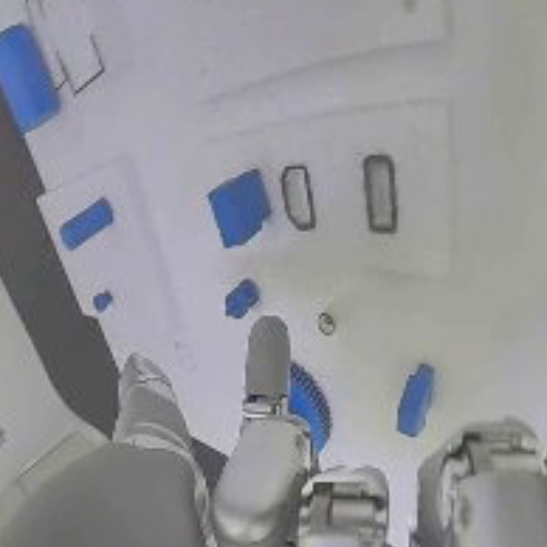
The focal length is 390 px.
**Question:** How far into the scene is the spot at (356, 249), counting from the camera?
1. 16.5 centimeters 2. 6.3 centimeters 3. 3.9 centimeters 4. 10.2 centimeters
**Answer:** 1

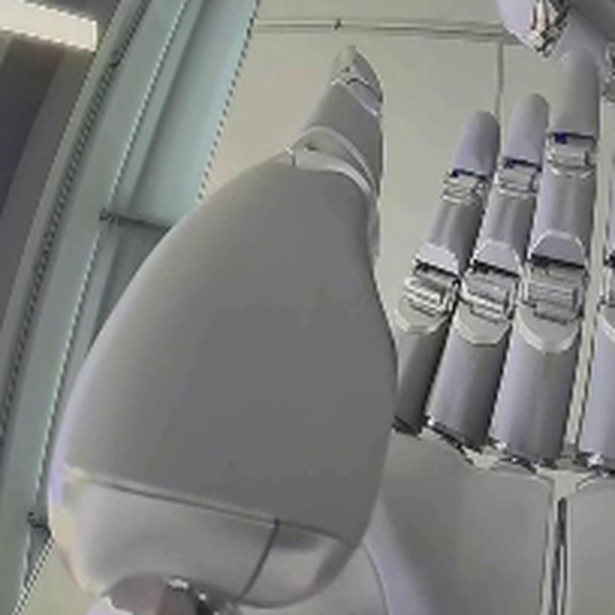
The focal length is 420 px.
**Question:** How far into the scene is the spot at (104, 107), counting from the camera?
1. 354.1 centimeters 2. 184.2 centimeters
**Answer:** 2

